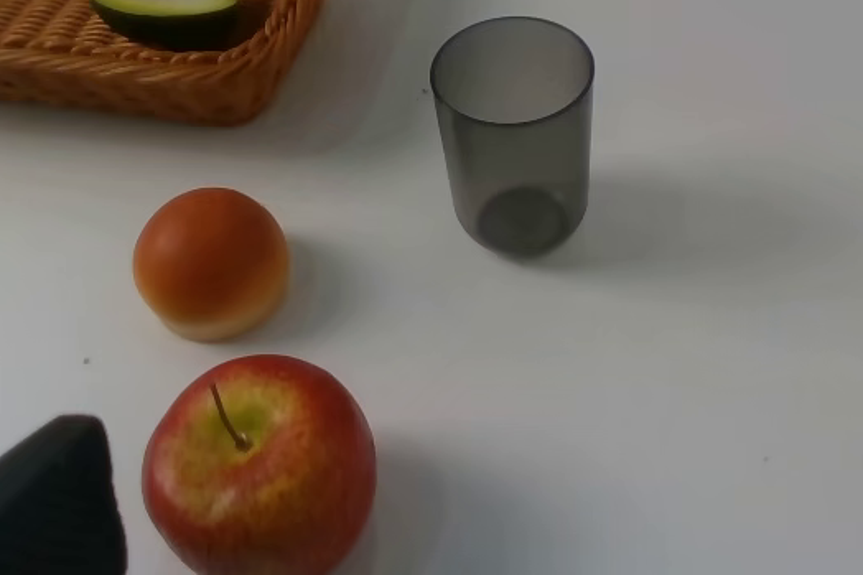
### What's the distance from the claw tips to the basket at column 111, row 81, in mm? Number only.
424

